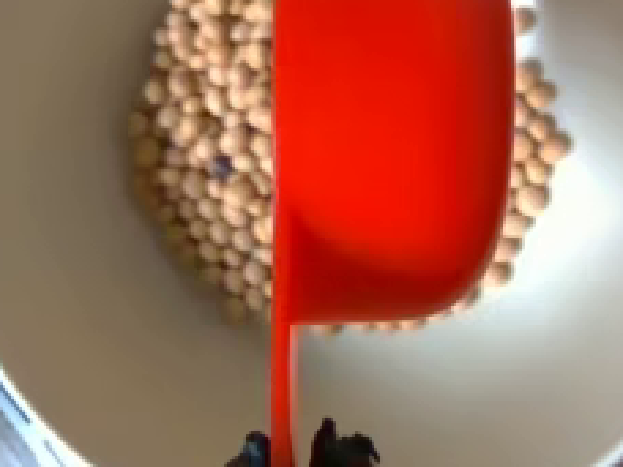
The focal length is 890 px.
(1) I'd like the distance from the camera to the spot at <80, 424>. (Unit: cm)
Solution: Approximately 19.2 cm
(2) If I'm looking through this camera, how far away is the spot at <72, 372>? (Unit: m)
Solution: Approximately 0.200 m
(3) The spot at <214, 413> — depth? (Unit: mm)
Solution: Approximately 216 mm
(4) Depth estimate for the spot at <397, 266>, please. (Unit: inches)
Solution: Approximately 3.8 in
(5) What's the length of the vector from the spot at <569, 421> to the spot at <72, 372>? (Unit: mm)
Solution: Approximately 108 mm
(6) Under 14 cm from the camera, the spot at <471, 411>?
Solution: No
